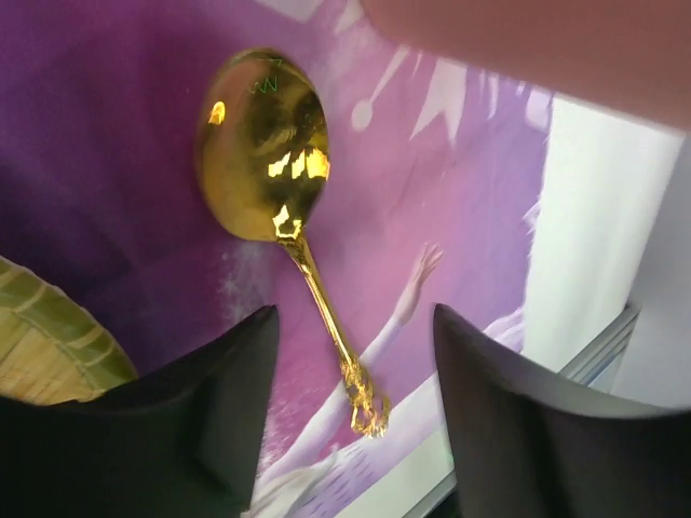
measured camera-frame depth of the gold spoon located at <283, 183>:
12.2 cm
